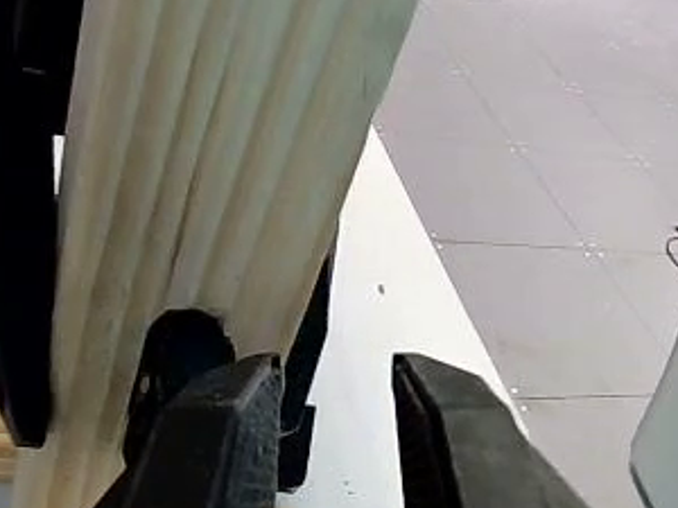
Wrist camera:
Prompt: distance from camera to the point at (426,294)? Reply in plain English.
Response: It's about 13.8 inches away.

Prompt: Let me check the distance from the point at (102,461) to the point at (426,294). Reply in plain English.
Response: Straight line: 9.6 inches.

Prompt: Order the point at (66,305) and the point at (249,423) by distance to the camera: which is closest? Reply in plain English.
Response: Should be the point at (249,423).

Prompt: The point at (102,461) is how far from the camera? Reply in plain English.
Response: 5.0 inches, roughly.

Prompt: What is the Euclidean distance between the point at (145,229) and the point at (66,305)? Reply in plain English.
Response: Just about 0.8 inches.

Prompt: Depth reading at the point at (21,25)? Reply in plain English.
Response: Roughly 4.5 inches.

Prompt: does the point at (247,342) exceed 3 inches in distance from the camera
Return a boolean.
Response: true

